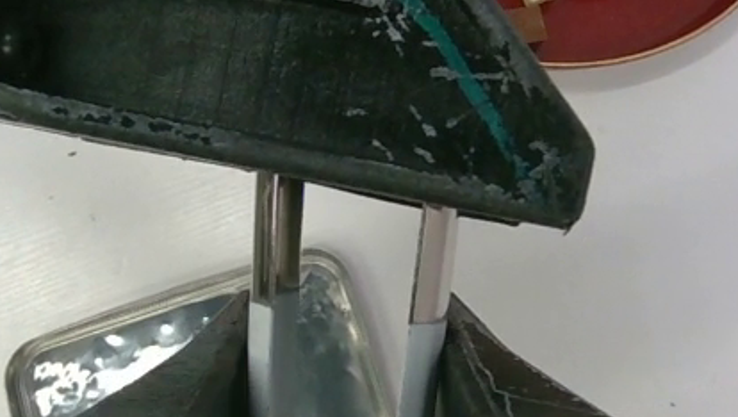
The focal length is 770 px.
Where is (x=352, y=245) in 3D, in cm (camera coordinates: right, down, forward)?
(-0.9, 2.0, 41.9)

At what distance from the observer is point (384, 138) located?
99 millimetres

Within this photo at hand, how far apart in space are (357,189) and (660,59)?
0.395 m

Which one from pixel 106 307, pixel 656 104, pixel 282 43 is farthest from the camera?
pixel 656 104

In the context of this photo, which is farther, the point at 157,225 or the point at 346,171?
the point at 157,225

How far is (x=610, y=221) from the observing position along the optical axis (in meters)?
0.428

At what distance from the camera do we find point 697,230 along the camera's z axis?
0.429 metres

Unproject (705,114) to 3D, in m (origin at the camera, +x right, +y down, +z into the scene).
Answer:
(0.191, -0.053, 0.443)

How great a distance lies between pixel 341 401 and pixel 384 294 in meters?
0.060

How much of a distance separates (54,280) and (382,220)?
17.9 centimetres

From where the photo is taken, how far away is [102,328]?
15.83 inches

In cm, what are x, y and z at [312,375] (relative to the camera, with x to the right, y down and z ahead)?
(-2.9, 8.7, 39.9)

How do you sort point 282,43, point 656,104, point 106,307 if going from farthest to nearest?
point 656,104 → point 106,307 → point 282,43

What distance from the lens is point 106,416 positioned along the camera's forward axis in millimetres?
85

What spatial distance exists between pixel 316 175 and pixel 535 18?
361 millimetres

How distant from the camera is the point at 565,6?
0.448m

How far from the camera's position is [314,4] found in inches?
3.83

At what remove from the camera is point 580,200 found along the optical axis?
0.105 metres

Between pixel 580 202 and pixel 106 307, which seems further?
pixel 106 307

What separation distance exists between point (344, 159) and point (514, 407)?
0.036 m

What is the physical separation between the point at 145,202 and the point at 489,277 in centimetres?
19.2

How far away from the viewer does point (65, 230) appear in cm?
41.4
